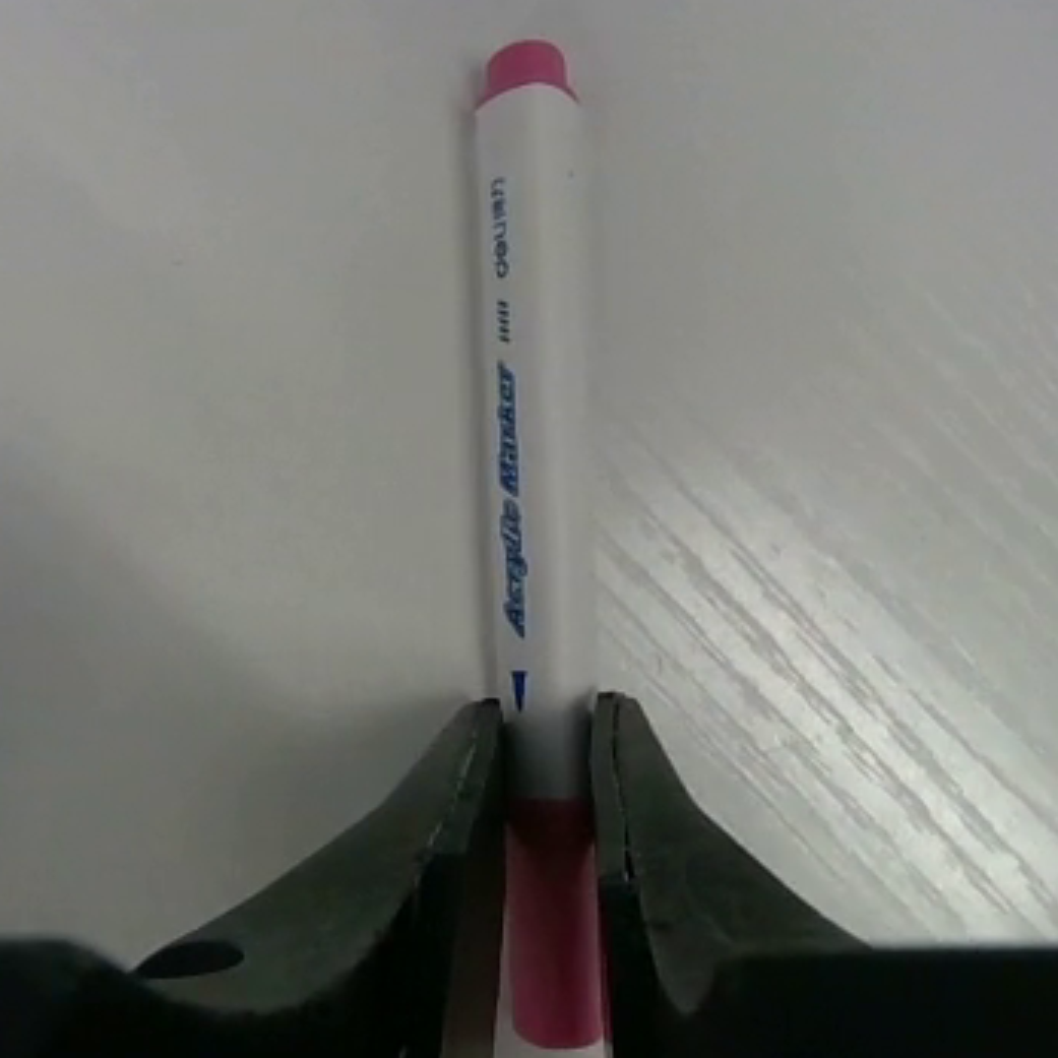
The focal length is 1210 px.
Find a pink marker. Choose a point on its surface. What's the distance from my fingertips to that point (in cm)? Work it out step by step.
Where the fingertips would meet: at (551, 729), depth ~ 14.9 cm
Pink marker: at (532, 114), depth ~ 14.7 cm
Forward = object depth - fingertip depth = 14.7 - 14.9 = -0.2 cm
Right of the fingertips ~ -0.2 cm
Down from the fingertips ~ -7.5 cm
Total distance = sqrt(forward**2 + right**2 + down**2) = sqrt((-0.2)**2 + (-0.2)**2 + (-7.5)**2) = 7.5 cm
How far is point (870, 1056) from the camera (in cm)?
3.2
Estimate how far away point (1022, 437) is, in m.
0.171
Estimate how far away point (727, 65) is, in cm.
16.4
